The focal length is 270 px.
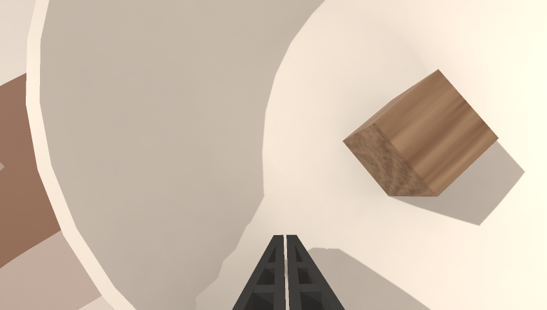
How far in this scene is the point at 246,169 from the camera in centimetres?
10.3

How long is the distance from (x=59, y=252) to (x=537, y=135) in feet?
0.592

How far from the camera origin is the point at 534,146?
10.1 centimetres

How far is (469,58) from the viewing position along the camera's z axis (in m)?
0.115

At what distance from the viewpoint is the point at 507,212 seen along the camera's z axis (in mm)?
97

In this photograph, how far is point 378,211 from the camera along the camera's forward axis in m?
0.106

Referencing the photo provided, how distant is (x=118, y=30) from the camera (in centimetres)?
8.3

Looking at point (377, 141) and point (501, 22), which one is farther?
point (501, 22)

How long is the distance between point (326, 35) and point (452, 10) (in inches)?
2.14

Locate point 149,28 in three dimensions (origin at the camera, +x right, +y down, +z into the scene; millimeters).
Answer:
(-41, -42, 91)

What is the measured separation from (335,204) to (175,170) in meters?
0.060

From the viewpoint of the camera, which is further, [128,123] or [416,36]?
[416,36]

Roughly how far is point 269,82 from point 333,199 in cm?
5.3

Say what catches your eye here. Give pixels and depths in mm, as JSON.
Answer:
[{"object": "block", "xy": [421, 139], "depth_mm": 82}, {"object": "bowl", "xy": [264, 154], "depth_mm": 105}]

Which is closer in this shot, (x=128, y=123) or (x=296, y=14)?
(x=128, y=123)

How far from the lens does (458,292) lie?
0.087m

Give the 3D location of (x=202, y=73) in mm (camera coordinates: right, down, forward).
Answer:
(-27, -31, 103)

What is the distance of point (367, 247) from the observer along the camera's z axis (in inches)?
3.90
